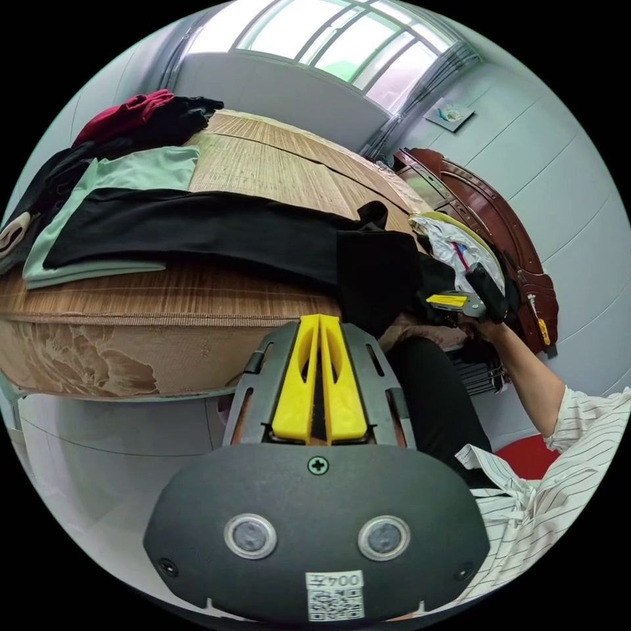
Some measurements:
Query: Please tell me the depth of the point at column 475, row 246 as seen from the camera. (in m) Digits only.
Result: 0.685
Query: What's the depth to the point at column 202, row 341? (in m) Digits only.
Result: 0.217
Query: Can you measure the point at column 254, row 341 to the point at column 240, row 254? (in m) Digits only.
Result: 0.124
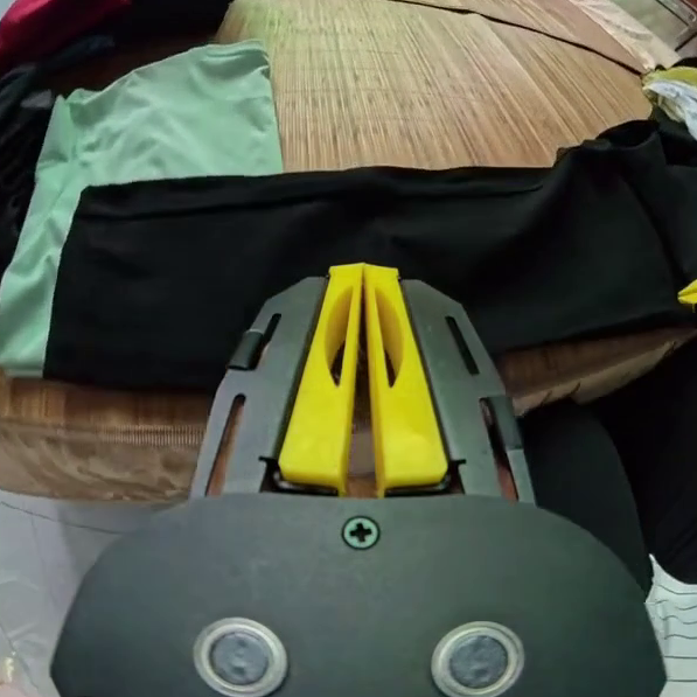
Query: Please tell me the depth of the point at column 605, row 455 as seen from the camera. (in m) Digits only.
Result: 0.286
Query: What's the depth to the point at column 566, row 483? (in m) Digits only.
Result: 0.279
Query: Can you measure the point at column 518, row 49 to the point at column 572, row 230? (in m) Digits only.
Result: 0.550
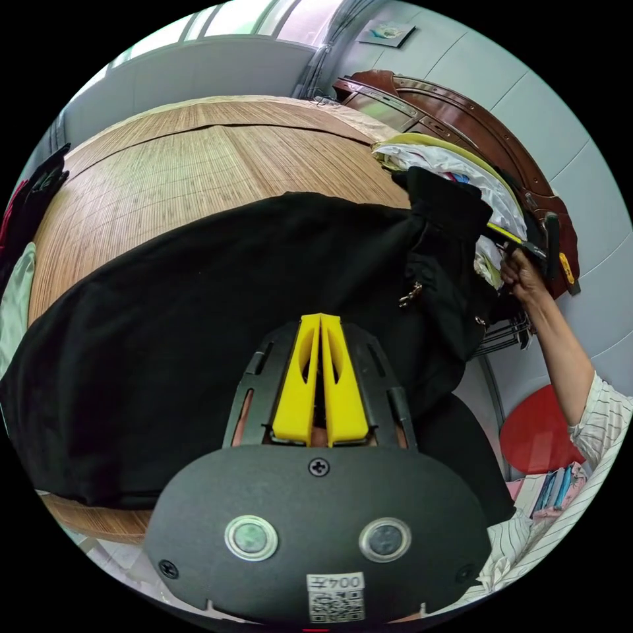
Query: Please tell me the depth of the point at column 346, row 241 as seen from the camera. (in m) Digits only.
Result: 0.241
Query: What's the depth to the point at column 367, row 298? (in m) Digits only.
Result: 0.220
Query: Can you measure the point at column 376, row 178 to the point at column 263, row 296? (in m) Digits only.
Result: 0.550
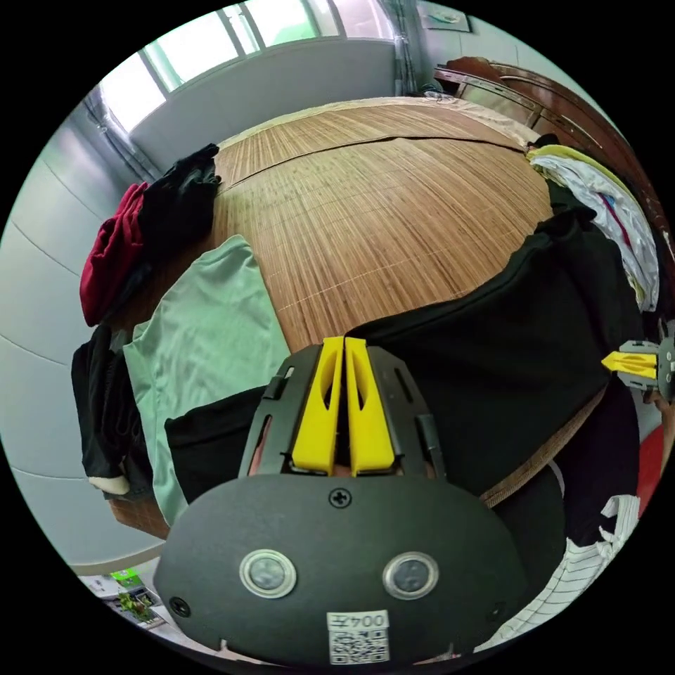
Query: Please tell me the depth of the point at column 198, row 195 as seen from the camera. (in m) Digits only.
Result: 0.290
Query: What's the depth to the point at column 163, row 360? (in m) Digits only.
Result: 0.277
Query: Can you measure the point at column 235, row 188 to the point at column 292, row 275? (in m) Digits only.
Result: 0.432
